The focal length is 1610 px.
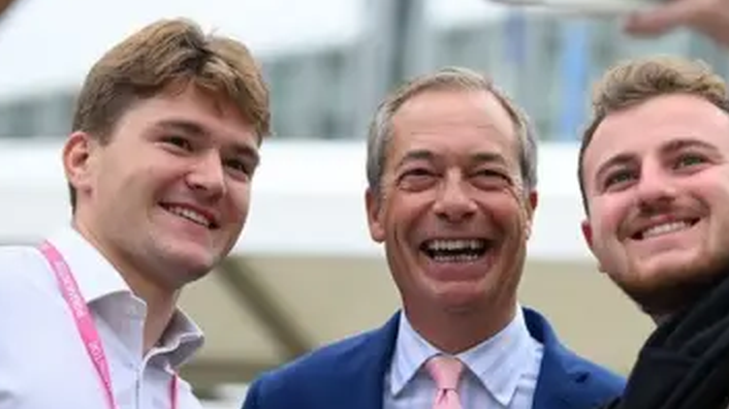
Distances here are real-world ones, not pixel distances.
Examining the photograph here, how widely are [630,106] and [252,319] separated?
185 inches

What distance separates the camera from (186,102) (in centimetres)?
277

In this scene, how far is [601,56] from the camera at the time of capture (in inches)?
2193

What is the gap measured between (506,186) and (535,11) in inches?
51.1

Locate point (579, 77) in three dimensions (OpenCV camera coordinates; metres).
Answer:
(3.52, -2.08, 26.26)

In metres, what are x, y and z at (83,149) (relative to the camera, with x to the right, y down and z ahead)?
(-0.49, -0.10, 2.84)

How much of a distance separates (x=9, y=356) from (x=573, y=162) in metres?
3.74

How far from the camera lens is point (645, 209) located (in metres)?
2.18

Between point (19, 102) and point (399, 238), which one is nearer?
point (399, 238)

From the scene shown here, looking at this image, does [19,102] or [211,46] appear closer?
[211,46]

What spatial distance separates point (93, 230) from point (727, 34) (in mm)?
1542

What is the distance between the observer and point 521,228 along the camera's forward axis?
285 centimetres

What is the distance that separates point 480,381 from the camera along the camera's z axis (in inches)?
111

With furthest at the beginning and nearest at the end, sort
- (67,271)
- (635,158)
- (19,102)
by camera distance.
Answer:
(19,102)
(67,271)
(635,158)

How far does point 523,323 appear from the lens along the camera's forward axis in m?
2.94

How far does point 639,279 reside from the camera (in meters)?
2.15

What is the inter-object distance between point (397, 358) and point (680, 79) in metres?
0.84

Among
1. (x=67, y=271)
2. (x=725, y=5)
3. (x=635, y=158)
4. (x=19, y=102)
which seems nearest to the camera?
(x=725, y=5)

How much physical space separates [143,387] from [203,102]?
19.6 inches

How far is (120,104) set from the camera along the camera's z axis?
9.17 feet

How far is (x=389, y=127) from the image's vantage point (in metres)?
2.94

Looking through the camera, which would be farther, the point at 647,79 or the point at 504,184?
the point at 504,184

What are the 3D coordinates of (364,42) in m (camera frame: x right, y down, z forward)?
(0.00, -3.60, 35.82)
